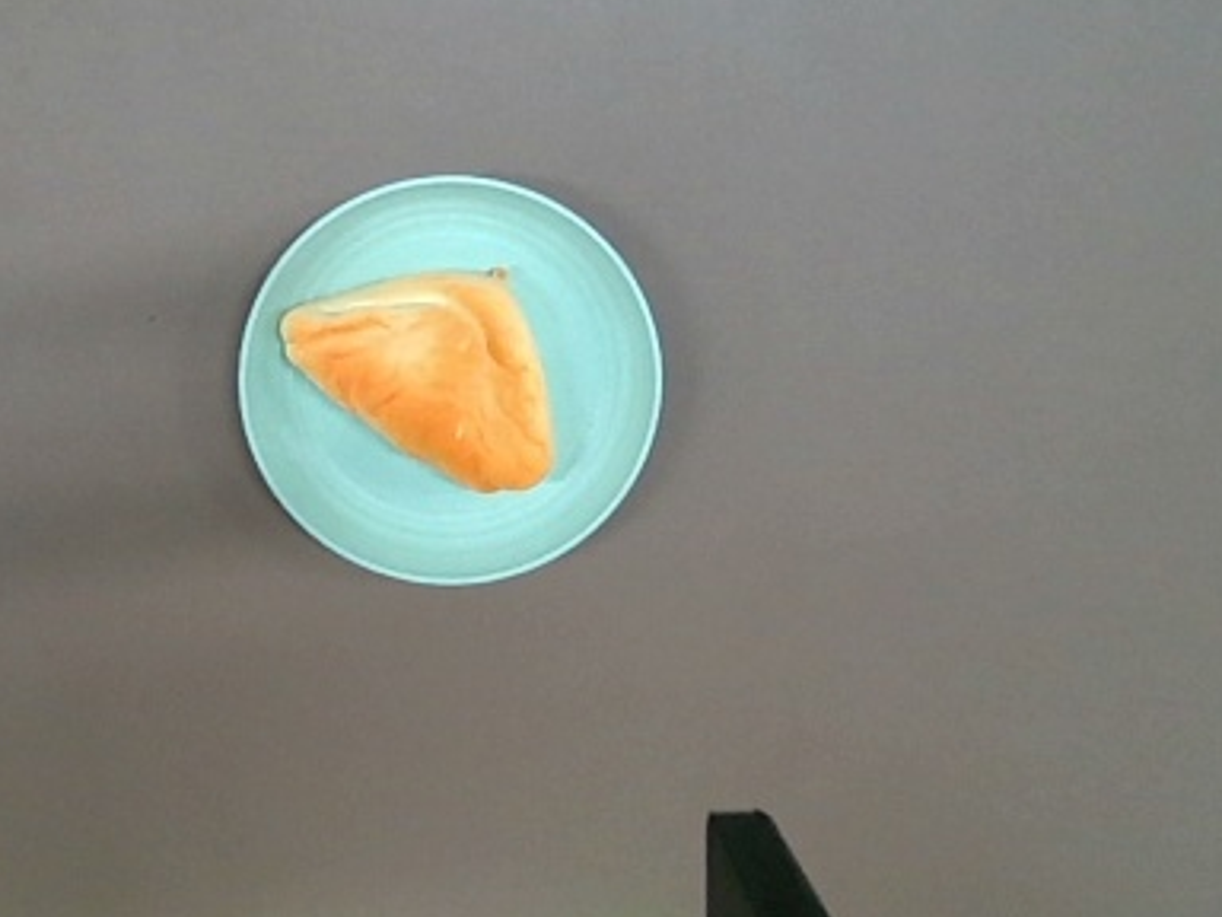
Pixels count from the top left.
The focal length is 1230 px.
Question: Does the triangular orange pastry need a bigger clear spot on the shelf than the plate at (361, 495) before the robot sets it down?
Answer: no

Question: If the triangular orange pastry were tagged 'large' and the plate at (361, 495) tagged 'small', would the tags be wrong?
Answer: yes

